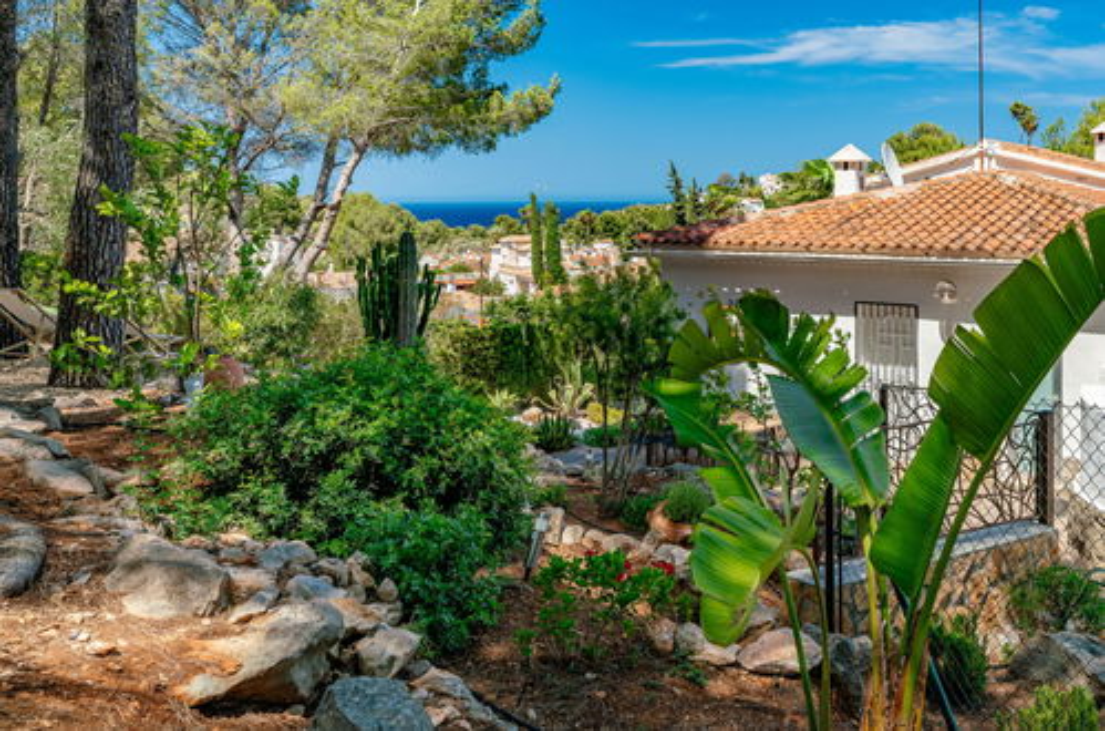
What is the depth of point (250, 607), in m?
3.93
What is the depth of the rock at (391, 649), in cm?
407.4
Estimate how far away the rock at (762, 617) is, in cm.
572.3
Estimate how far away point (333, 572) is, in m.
4.93
